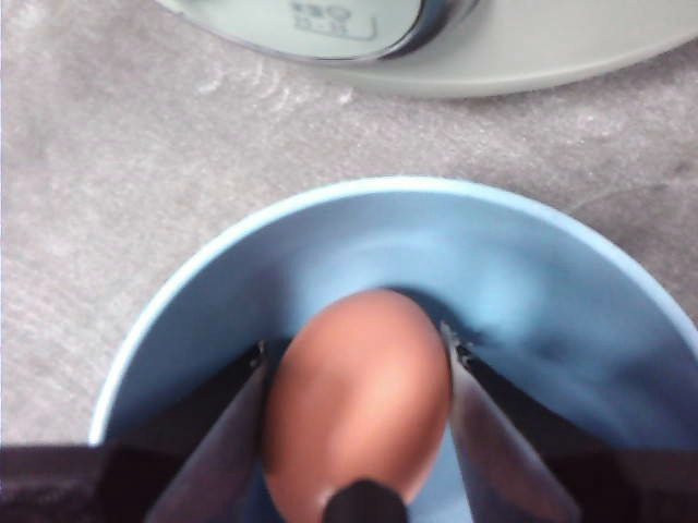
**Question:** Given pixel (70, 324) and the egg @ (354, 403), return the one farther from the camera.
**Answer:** pixel (70, 324)

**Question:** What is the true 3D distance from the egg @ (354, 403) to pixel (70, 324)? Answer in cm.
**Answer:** approximately 11.6 centimetres

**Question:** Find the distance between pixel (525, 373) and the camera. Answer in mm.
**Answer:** approximately 129 millimetres

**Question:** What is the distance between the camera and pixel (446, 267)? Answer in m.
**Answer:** approximately 0.123 metres

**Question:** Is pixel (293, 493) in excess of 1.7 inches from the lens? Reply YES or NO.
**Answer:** YES

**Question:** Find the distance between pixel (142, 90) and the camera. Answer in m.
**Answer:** approximately 0.178 metres

